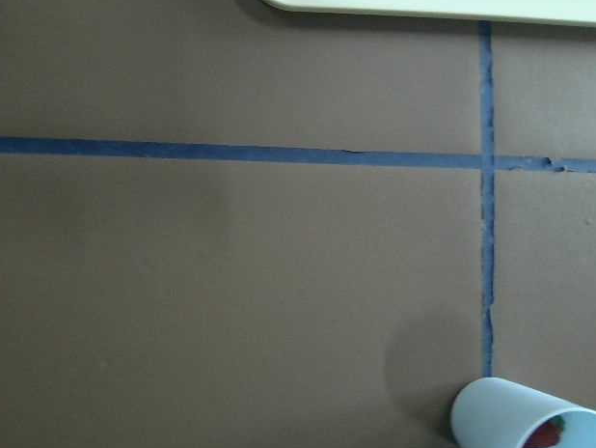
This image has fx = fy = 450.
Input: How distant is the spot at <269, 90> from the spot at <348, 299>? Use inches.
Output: Estimated: 5.9 in.
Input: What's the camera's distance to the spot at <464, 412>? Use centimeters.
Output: Maybe 29.6 cm.
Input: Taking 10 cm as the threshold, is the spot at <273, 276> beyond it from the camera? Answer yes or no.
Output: Yes
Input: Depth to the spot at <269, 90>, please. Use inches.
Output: 11.7 in.
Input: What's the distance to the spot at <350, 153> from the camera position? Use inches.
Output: Looks like 12.0 in.
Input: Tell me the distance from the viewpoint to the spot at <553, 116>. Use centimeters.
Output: 32.3 cm.
